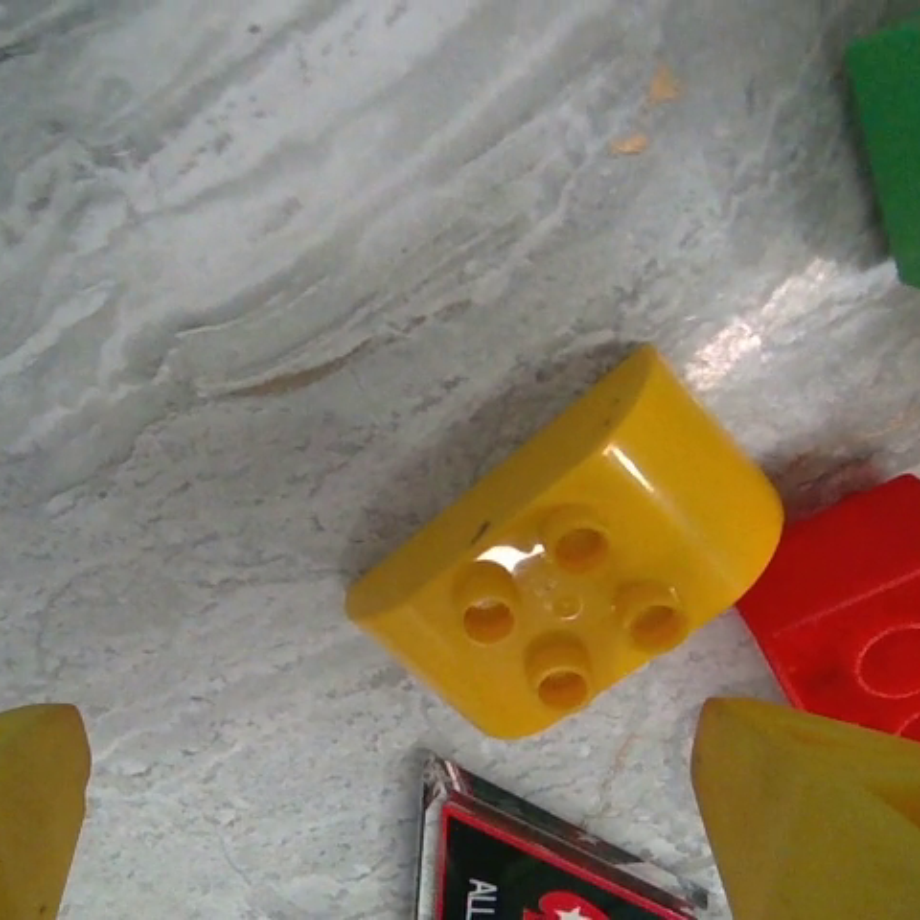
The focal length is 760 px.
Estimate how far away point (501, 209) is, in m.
0.103
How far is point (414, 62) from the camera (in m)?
0.097
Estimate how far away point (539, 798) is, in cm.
14.6
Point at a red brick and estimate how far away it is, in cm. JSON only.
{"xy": [884, 621], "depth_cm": 10.1}
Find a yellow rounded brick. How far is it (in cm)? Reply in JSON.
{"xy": [568, 577], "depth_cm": 10.4}
